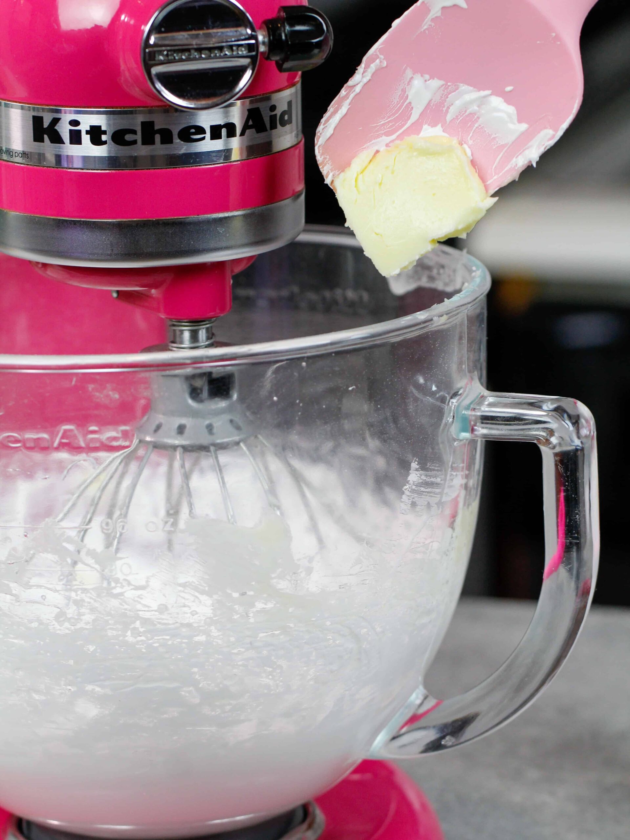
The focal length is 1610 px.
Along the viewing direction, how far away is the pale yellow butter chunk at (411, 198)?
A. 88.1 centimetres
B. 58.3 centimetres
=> B
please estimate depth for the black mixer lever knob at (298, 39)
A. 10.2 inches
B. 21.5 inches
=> B
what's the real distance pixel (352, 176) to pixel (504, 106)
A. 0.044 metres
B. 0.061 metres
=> B
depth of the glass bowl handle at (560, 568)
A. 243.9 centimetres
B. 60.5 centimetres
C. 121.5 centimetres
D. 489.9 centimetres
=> B
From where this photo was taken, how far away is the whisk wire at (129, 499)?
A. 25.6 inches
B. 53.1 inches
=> A
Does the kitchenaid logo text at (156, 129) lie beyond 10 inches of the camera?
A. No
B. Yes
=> B
